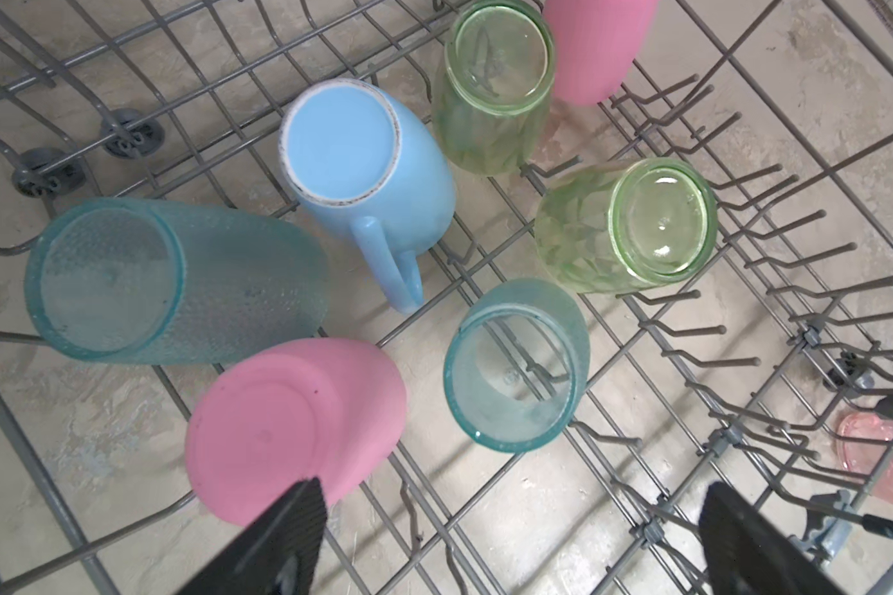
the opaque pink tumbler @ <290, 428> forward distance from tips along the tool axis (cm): 6.0
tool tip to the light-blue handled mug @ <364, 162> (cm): 15.6
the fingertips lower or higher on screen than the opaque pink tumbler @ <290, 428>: lower
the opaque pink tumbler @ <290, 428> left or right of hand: left
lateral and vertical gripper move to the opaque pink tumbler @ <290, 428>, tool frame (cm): 8.2 to the left, then 4.0 down
